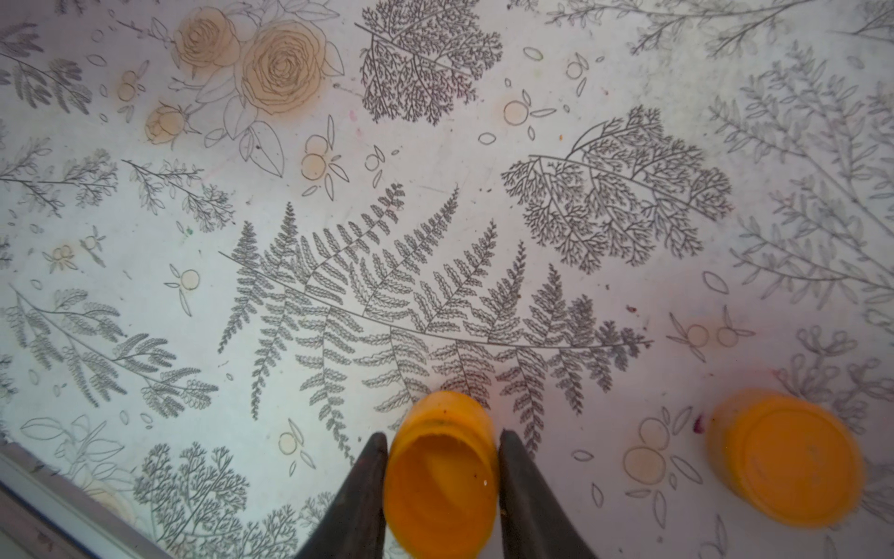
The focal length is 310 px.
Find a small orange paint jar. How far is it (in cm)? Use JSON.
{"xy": [783, 453], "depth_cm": 9.6}
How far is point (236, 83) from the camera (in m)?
0.132
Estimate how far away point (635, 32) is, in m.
0.128
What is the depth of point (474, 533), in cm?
8.0
